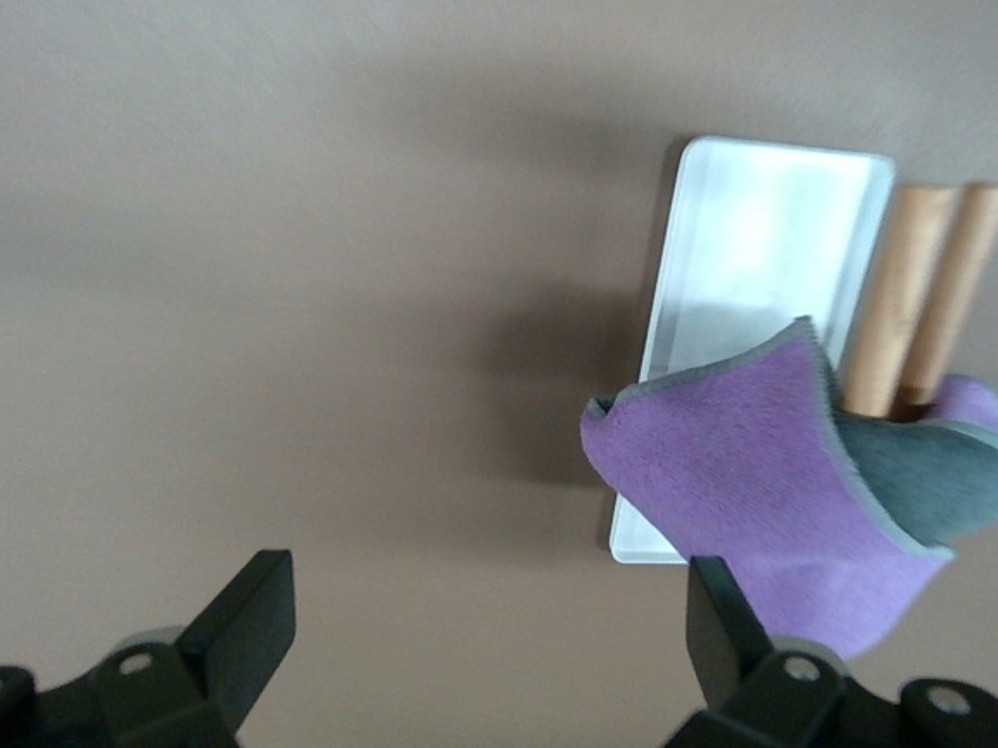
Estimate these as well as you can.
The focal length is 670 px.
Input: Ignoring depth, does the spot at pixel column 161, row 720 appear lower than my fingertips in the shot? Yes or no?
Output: Yes.
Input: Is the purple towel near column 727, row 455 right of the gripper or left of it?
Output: right
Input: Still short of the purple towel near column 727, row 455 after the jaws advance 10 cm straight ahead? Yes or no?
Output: No.
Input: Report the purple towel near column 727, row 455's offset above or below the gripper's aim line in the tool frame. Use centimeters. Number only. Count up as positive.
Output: +1.3
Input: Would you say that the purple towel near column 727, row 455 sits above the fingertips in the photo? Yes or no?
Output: Yes.
